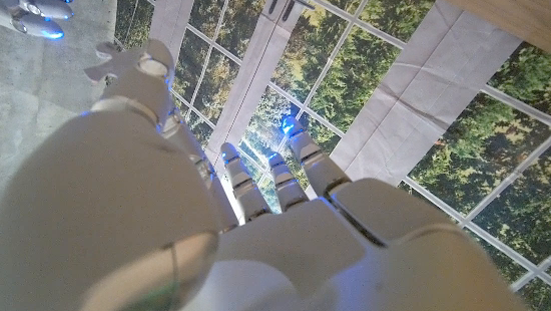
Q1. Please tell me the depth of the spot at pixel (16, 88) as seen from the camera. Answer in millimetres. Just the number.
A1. 710

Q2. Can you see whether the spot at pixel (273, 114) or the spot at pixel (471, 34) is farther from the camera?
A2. spot at pixel (273, 114)

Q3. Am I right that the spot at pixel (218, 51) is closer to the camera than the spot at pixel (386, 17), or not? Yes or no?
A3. No

